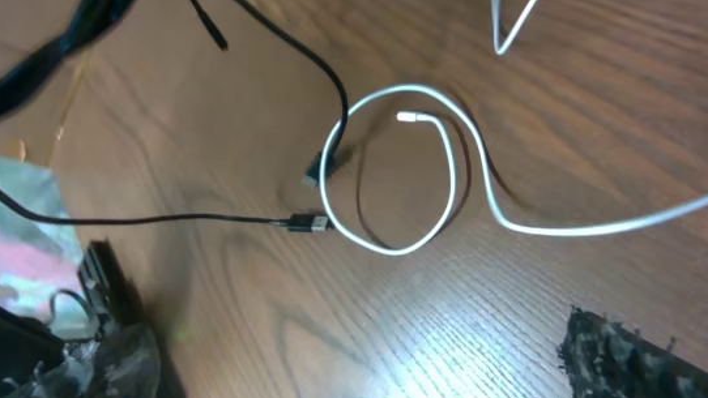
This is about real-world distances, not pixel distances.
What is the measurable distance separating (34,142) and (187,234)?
1.873 ft

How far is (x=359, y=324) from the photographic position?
0.309 m

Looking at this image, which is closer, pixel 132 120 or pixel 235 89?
pixel 235 89

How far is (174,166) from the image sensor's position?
0.519 m

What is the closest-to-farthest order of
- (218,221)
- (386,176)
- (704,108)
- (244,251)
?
1. (704,108)
2. (386,176)
3. (244,251)
4. (218,221)

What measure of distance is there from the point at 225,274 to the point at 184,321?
0.084 m

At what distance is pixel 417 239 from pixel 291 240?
0.406 ft

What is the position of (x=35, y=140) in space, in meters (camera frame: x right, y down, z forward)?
(-0.618, -0.114, 0.813)

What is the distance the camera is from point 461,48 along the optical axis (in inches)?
11.72

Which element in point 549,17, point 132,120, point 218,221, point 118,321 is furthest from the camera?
point 132,120

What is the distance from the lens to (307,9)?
0.410 meters

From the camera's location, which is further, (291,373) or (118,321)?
(118,321)

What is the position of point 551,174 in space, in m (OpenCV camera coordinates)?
(0.114, -0.014, 0.246)

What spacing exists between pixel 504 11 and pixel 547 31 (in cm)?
3.5

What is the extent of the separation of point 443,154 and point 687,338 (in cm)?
16.5

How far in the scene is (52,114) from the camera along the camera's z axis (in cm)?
80.5

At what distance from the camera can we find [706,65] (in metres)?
0.211

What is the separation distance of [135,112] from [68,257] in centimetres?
56.4

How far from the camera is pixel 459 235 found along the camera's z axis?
27.4cm

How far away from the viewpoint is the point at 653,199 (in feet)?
0.701

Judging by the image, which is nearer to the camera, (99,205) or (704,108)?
(704,108)

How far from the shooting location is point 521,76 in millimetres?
267

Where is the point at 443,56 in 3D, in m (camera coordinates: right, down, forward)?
(0.064, -0.101, 0.306)
